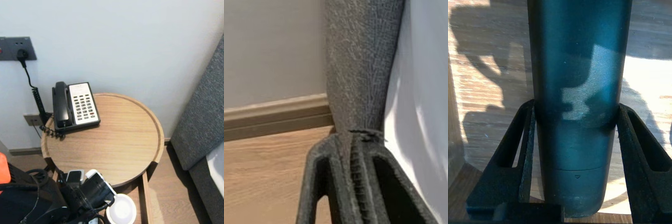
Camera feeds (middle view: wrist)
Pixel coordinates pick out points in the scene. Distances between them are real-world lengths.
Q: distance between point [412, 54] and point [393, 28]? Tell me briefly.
About 4.0 cm apart.
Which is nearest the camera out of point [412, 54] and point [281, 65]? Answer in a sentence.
Point [412, 54] is nearer.
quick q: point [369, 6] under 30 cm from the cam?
no
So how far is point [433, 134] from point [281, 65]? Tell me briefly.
Close to 52.4 cm.
